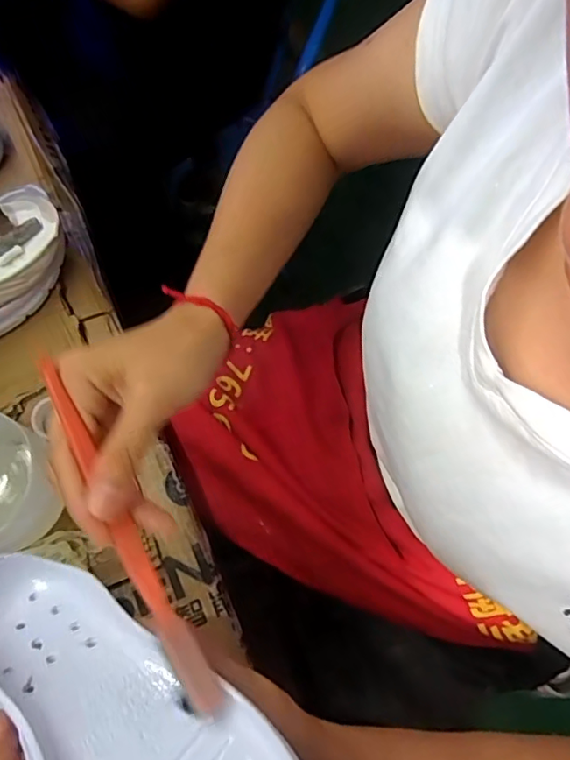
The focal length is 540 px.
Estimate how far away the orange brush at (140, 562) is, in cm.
24.8
